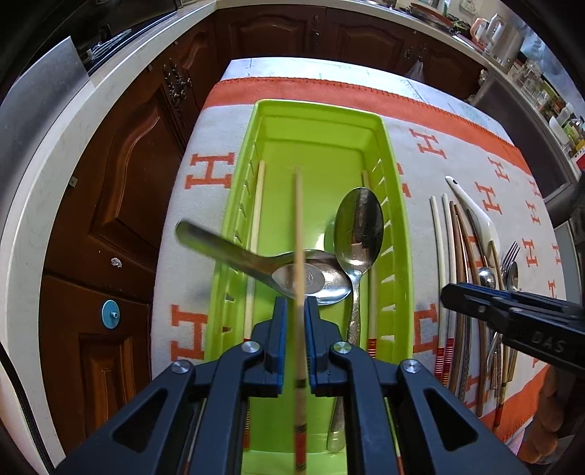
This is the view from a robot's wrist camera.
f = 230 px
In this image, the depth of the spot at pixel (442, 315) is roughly 162 mm.
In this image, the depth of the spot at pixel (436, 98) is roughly 298 mm.
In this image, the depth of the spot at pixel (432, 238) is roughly 186 mm.
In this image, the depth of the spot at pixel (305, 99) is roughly 243 mm.
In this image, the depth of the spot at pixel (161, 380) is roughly 57 mm.
